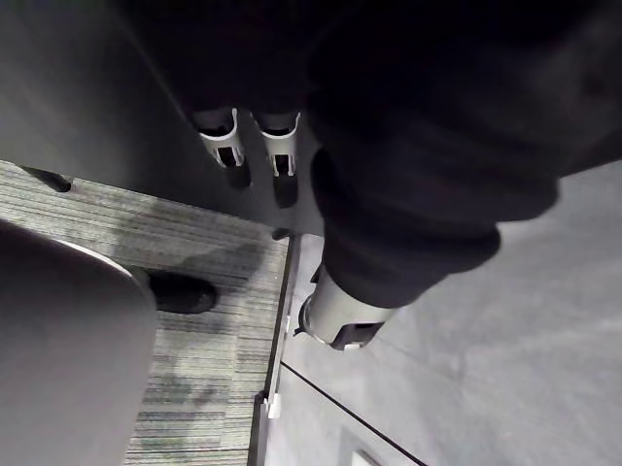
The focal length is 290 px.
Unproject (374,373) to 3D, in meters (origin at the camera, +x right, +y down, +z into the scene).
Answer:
(0.059, 0.136, 0.311)

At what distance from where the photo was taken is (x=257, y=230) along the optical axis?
618 millimetres

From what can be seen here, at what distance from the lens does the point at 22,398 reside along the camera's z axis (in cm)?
7.4

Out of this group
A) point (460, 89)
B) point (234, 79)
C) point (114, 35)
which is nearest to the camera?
point (460, 89)

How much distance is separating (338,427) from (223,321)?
31.3 cm

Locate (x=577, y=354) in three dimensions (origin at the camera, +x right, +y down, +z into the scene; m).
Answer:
(0.140, 0.059, 0.158)

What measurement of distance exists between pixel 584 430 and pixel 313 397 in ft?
1.11

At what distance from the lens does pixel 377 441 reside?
29.1cm

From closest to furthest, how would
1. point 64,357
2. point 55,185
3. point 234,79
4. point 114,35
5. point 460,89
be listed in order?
point 460,89, point 234,79, point 64,357, point 114,35, point 55,185

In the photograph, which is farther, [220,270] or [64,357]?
[220,270]

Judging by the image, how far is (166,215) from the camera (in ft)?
1.81

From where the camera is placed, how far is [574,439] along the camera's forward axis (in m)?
0.15

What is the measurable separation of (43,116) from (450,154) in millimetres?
279

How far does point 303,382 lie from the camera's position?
1.555 feet

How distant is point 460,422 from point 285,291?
0.43 m

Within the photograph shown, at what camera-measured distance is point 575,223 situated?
169 millimetres

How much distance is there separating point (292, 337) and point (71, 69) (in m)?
0.49

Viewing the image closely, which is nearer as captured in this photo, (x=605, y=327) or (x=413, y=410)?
(x=605, y=327)

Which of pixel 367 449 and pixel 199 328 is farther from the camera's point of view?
pixel 199 328

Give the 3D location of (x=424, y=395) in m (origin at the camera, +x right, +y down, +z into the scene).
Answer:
(0.089, 0.127, 0.248)

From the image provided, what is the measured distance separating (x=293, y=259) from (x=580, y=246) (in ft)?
1.61

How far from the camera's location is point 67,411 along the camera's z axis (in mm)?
90

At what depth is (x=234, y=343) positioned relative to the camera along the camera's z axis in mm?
580
